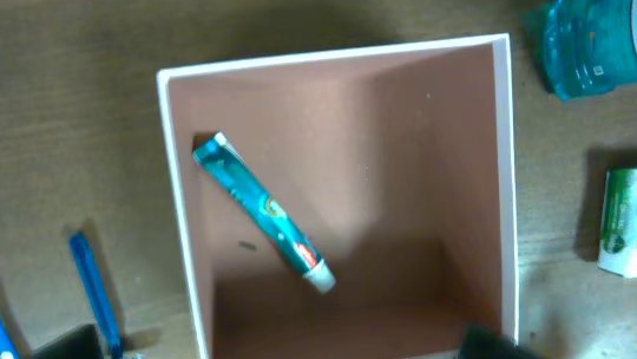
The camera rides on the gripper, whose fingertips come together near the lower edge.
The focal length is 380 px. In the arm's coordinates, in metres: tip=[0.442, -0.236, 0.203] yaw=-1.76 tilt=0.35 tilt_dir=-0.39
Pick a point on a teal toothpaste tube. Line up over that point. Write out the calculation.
Teal toothpaste tube: pixel (216, 155)
Going straight down, the gripper lands at: (264, 223)
Gap right in the image ≈ -0.036 m
Gap up in the image ≈ 0.050 m
Image right, in the arm's axes = (cos(yaw), sin(yaw)) = (cos(-1.76), sin(-1.76)) = (-0.188, -0.982)
Image up, in the arm's axes = (-sin(yaw), cos(yaw)) = (0.982, -0.188)
Move = gap right · image right + gap up · image up = -0.036 · (-0.188, -0.982) + 0.050 · (0.982, -0.188) = (0.056, 0.026) m
Target = tip + move = (0.442, -0.236) + (0.056, 0.026) = (0.498, -0.210) m
Distance to move = √(0.056² + 0.026²) = 0.062 m
Lined up already (within 0.02 m)? 0.062 ≥ 0.02, so no
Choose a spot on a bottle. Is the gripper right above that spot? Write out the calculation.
Bottle: pixel (602, 37)
Going straight down, the gripper lands at: (264, 223)
Gap right in the image ≈ 0.222 m
Gap up in the image ≈ 0.131 m
Image right, in the arm's axes = (cos(yaw), sin(yaw)) = (cos(-1.76), sin(-1.76)) = (-0.188, -0.982)
Image up, in the arm's axes = (-sin(yaw), cos(yaw)) = (0.982, -0.188)
Move = gap right · image right + gap up · image up = 0.222 · (-0.188, -0.982) + 0.131 · (0.982, -0.188) = (0.087, -0.243) m
Target = tip + move = (0.442, -0.236) + (0.087, -0.243) = (0.529, -0.479) m
Distance to move = √(0.087² + (-0.243)²) = 0.258 m
Lined up (within 0.02 m)? 0.258 ≥ 0.02, so no
